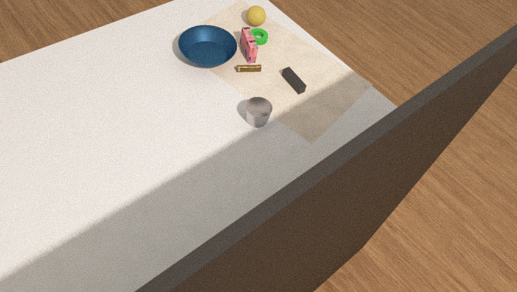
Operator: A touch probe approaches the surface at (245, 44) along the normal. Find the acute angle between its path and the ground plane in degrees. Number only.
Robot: 1
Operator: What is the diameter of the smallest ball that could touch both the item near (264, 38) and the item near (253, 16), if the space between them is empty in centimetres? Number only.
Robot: 1.3
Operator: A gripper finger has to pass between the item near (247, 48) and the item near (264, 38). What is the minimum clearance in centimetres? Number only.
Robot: 1.2
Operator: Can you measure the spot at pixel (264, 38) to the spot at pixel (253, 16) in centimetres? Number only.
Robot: 8.1
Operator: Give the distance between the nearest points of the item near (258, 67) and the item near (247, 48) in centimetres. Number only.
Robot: 2.5
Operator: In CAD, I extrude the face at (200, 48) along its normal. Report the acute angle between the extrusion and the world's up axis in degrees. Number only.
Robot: 0
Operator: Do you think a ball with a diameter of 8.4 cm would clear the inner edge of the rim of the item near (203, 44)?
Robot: Yes.
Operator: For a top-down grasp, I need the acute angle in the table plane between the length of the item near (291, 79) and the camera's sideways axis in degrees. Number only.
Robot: 56
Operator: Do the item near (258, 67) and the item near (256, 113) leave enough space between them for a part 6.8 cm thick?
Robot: Yes.
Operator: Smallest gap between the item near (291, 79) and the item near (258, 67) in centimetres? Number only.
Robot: 6.4
